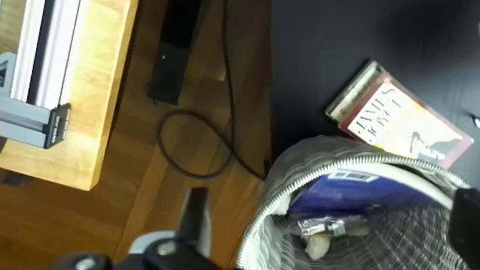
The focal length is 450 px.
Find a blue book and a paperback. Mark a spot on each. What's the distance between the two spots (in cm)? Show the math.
Blue book: pixel (338, 193), depth ≈ 59.1 cm
Paperback: pixel (403, 123), depth ≈ 64.9 cm
Difference across the image ≈ 14.4 cm
Depth difference = 64.9 − 59.1 = 5.8 cm
Distance = √(difference across the image² + depth difference²) = √(14.4² + 5.8²) = 15.5 cm
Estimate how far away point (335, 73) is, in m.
0.683
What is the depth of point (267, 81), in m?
1.166
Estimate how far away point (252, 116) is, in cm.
119.2
